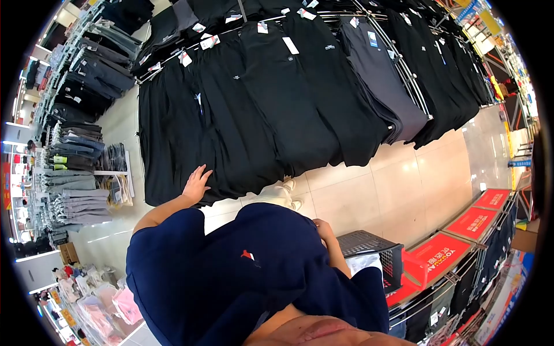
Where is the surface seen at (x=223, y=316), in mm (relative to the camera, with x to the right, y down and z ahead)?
(-54, 151, 136)

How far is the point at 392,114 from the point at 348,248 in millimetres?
901

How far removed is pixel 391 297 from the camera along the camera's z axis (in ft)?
2.805

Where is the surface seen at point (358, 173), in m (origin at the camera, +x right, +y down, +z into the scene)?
(0.740, 0.005, 1.445)

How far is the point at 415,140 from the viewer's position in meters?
0.891

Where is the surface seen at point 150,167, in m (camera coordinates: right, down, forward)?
(-0.606, -0.031, 0.710)

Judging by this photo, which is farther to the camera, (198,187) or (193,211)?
(198,187)

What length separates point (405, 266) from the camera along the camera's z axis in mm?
775

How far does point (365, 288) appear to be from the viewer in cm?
26.8

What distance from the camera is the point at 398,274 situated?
0.818 metres

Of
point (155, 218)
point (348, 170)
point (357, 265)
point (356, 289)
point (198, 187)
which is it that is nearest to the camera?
point (356, 289)

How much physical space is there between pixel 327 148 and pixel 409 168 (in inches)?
53.55

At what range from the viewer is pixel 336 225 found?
1500 millimetres

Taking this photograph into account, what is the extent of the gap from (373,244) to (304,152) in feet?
2.877

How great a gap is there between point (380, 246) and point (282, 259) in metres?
0.989

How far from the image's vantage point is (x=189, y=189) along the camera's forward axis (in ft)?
1.972

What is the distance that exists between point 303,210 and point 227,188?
916mm

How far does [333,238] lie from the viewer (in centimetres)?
62.2

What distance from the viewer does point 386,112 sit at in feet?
2.234

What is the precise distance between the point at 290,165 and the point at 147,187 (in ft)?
2.266

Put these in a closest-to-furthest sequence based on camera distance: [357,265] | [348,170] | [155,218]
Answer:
1. [155,218]
2. [357,265]
3. [348,170]

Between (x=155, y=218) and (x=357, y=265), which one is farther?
(x=357, y=265)
